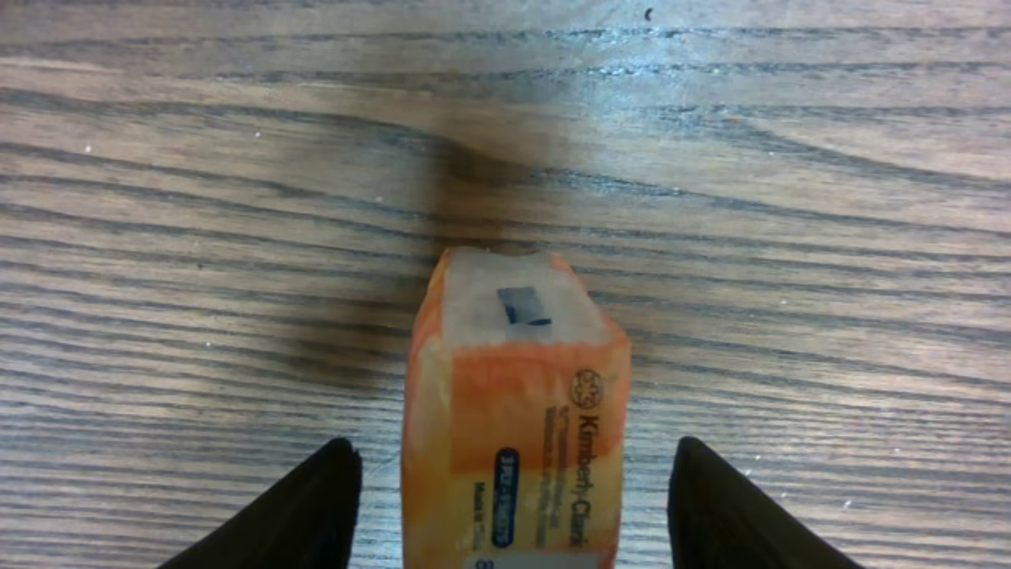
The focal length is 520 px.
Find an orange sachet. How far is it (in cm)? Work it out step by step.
Pixel: (522, 357)
Endpoints: (406, 406), (624, 420)
Apparent size = sqrt((624 - 406)^2 + (420 - 406)^2) = 218 px
Real size: about 3.0 cm
Depth = focal length * real size / apparent size = 520 * 3.0 / 218 = 7.2 cm
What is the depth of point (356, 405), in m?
0.11
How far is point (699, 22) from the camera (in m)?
0.09
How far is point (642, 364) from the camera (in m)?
0.11
